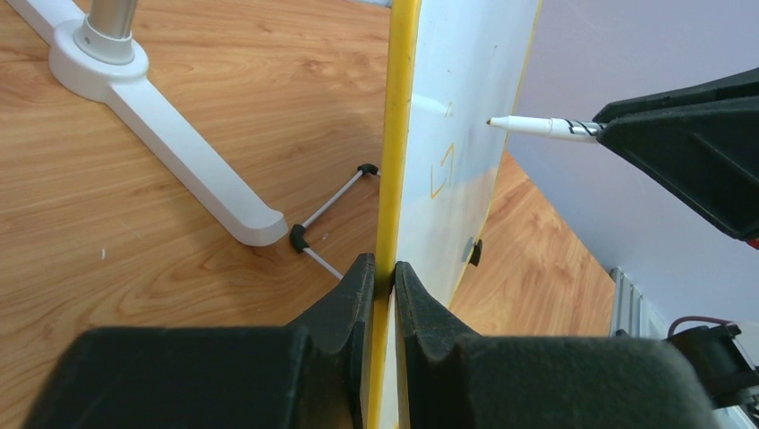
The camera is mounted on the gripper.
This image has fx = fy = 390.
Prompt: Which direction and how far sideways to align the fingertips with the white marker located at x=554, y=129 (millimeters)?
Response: Approximately 81 millimeters to the right.

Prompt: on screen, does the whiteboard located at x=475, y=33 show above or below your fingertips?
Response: The whiteboard located at x=475, y=33 appears above the fingertips in the 2D image.

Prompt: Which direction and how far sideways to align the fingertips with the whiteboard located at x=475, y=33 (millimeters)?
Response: Approximately 37 millimeters to the right.

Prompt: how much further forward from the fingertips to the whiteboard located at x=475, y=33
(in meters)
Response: 0.082 meters along the approach axis.

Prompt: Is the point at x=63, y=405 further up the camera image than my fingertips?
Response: No.

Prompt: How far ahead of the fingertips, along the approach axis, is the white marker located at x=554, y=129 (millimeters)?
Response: About 73 millimeters.

